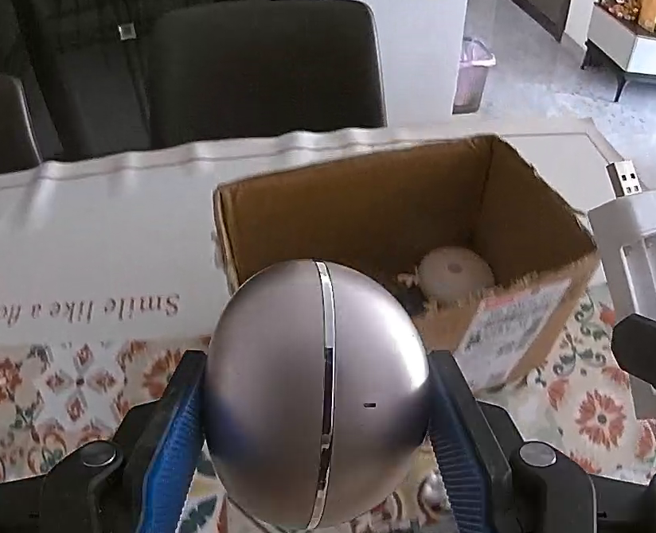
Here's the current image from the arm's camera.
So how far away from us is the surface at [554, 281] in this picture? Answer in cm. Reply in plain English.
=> The depth of the surface at [554, 281] is 28.4 cm.
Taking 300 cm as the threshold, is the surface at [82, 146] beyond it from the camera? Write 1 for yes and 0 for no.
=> 0
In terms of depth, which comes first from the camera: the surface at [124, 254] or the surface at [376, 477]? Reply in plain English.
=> Between the surface at [124, 254] and the surface at [376, 477], the one more in the foreground is the surface at [376, 477].
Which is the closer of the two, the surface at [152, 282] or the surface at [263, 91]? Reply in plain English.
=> Depth-wise, of the surface at [152, 282] and the surface at [263, 91], the nearer is the surface at [152, 282].
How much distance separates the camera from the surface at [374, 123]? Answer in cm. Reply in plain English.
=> The camera is separated from the surface at [374, 123] by 77.1 cm.
